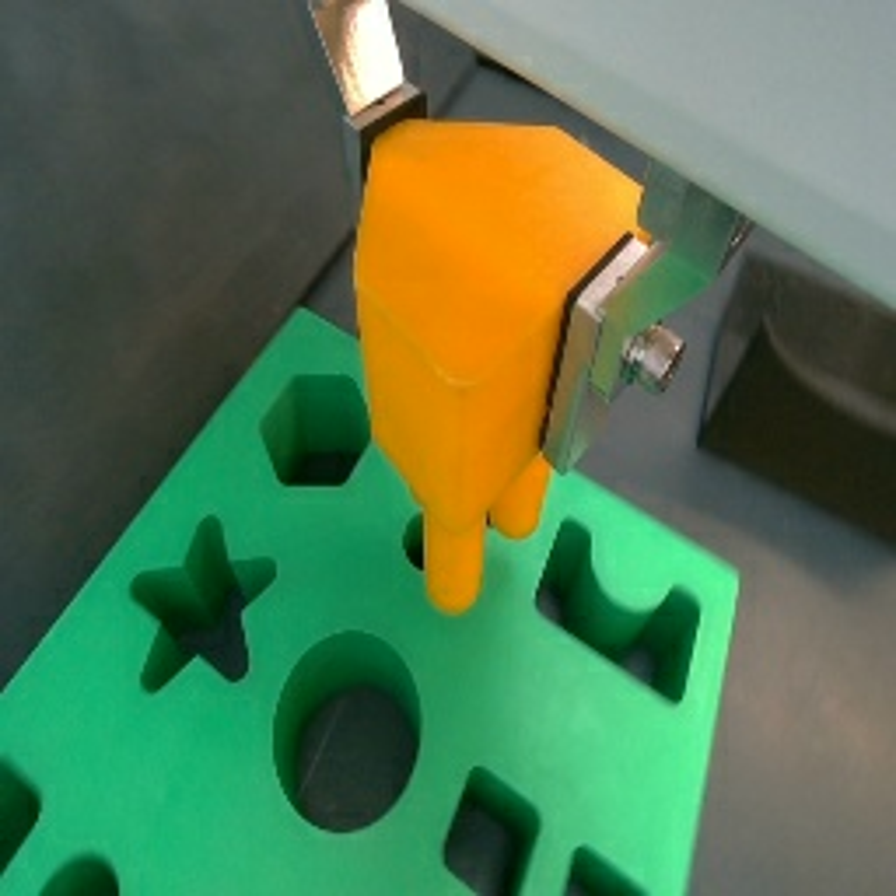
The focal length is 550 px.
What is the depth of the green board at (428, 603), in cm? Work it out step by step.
True size ≈ 26.1 cm
Edges: (75, 603), (733, 603)
Apparent size = 733 - 75 = 658 px
Distance = focal length * true size / apparent size = 550 * 26.1 / 658 = 21.8 cm
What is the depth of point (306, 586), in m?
0.217
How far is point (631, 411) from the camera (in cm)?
33.1
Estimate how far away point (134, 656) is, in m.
0.201
